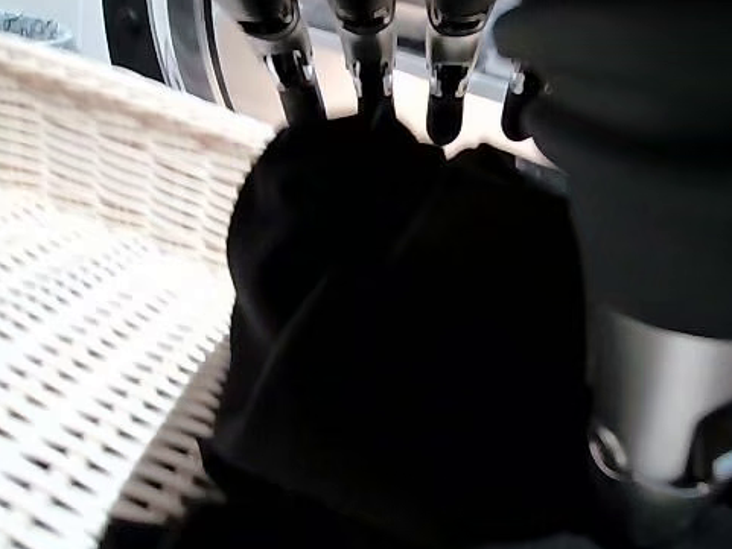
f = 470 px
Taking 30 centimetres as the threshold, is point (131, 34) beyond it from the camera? yes
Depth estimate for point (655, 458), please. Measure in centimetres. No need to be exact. The depth is 8 centimetres.
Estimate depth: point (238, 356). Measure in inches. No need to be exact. Estimated at 5 inches.
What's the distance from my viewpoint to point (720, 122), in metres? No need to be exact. Maybe 0.05 metres.
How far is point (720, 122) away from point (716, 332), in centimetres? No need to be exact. The distance is about 3 centimetres.
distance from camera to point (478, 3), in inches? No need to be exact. 5 inches.
